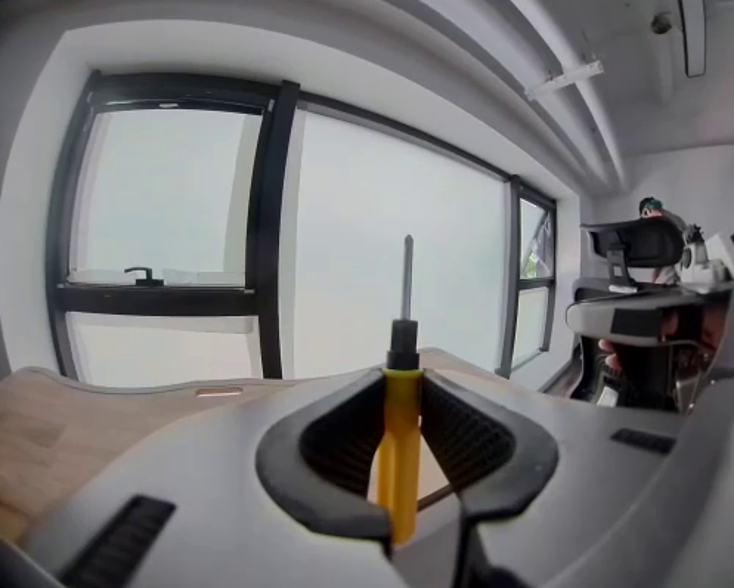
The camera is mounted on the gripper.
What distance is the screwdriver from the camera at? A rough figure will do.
4 inches
